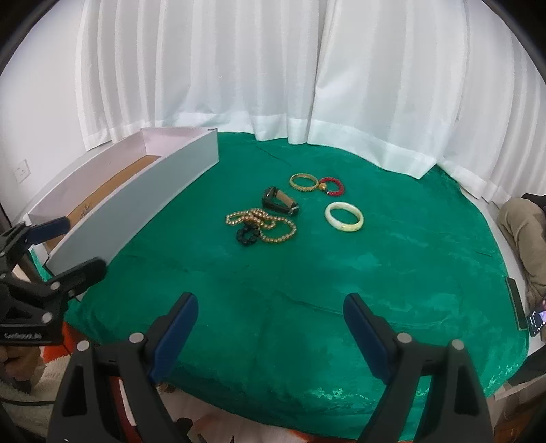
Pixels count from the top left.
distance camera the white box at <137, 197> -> 12.5 inches from the camera.
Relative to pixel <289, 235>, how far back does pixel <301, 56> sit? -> Just about 4.2 inches.
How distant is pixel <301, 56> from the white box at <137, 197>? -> About 23.6 inches.
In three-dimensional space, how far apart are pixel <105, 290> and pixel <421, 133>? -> My estimate is 34.3 inches.
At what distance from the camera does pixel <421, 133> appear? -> 18.5 inches from the camera.
